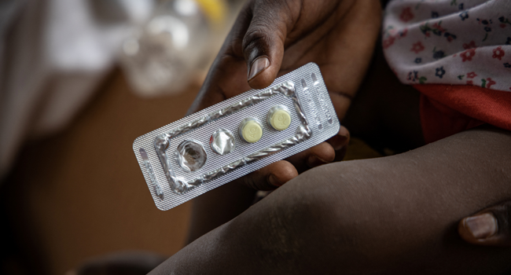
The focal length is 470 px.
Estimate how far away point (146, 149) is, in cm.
20.6
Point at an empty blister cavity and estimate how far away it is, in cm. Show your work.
Location: (191, 155)
Edges: (185, 141), (197, 170)
Size in the image = sqrt((197 - 185)^2 + (170 - 141)^2) = 31 px
Actual size: about 1.4 cm
Distance = focal length * actual size / size in the image = 470 * 1.4 / 31 = 21.2 cm
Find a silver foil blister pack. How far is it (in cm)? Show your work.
Location: (237, 137)
Edges: (144, 176), (329, 97)
Size in the image = sqrt((329 - 144)^2 + (176 - 97)^2) = 201 px
Actual size: about 9.2 cm
Distance = focal length * actual size / size in the image = 470 * 9.2 / 201 = 21.5 cm
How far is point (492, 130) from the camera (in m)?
0.192
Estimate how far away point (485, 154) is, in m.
0.182
